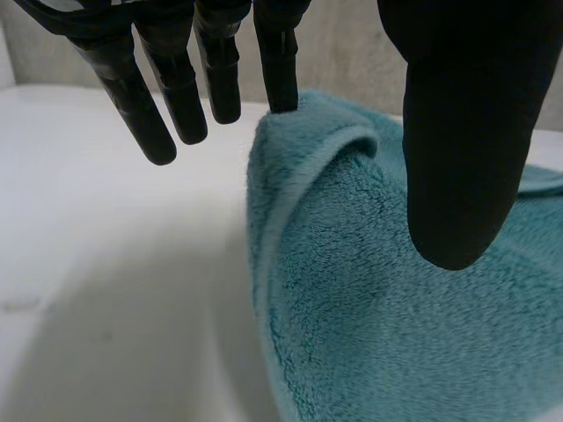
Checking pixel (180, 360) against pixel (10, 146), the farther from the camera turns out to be pixel (10, 146).
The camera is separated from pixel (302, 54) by 67.5 centimetres.
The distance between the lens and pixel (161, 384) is 19.4 centimetres.
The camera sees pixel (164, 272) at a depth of 25.6 centimetres.
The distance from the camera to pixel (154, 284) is 24.6 centimetres.
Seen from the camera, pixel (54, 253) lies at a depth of 25.5 centimetres.
